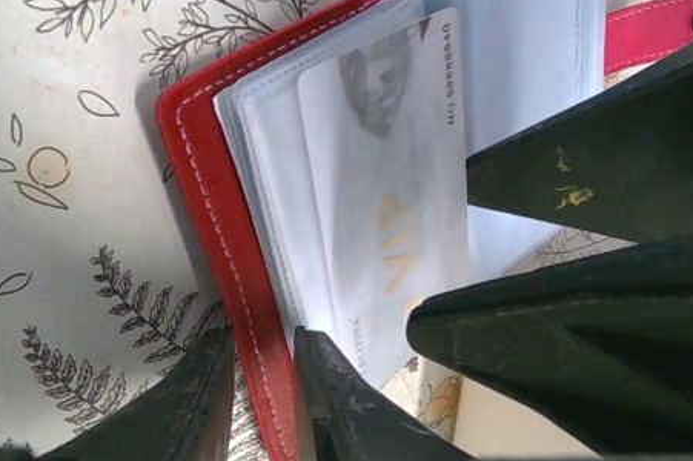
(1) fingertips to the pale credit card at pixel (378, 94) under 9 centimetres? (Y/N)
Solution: Y
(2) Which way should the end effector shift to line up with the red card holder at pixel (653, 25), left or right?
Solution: I'm going with right.
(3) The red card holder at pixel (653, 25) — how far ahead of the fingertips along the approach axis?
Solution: Looks like 11.9 centimetres.
